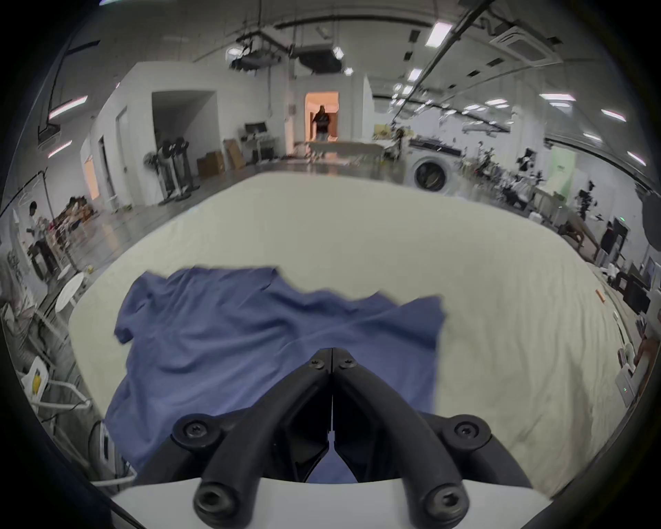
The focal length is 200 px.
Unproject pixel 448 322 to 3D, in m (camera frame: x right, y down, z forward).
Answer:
(0.181, 0.088, 0.258)

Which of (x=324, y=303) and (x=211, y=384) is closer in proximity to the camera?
(x=211, y=384)

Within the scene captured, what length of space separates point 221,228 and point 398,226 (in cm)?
47.8

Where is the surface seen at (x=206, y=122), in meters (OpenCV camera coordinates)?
(-3.302, -3.764, 3.544)

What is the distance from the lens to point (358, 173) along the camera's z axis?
390.1 cm

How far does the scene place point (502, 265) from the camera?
377 mm

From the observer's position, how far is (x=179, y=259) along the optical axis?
0.347 meters

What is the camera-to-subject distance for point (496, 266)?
37.2 centimetres

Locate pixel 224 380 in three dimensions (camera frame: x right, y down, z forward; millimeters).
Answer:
(-123, 133, 178)

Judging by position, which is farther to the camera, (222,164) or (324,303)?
(222,164)

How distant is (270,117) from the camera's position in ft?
16.299

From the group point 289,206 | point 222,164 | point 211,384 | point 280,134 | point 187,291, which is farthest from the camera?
point 280,134

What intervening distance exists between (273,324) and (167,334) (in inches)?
6.60

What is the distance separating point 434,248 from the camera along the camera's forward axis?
42.4 cm

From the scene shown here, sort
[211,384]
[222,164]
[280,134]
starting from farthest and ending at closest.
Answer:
1. [280,134]
2. [222,164]
3. [211,384]

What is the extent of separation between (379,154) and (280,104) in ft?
17.882

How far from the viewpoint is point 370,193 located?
0.737 m

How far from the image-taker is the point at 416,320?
240mm

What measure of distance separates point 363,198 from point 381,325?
1.804 ft

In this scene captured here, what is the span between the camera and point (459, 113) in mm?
4883

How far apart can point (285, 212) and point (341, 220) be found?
0.168 metres

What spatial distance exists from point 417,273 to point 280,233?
1.039 ft

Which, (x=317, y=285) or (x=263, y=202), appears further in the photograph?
(x=263, y=202)
